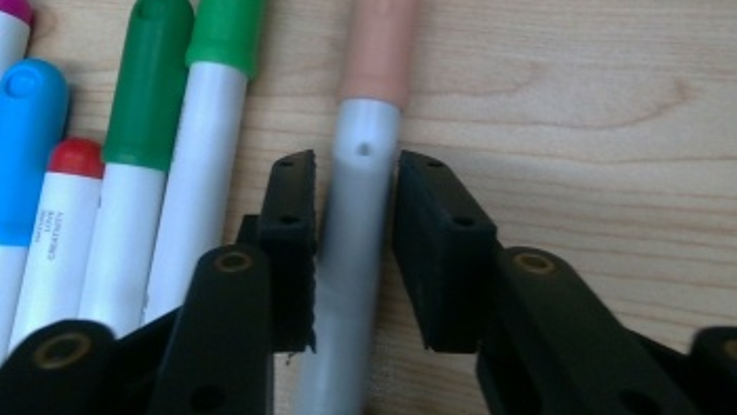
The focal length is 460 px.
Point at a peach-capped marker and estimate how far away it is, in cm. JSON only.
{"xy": [331, 390], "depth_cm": 8.5}
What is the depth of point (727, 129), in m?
0.106
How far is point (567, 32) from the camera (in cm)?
11.4
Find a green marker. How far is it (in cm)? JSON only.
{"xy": [224, 47], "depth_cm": 10.8}
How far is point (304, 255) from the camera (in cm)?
7.2
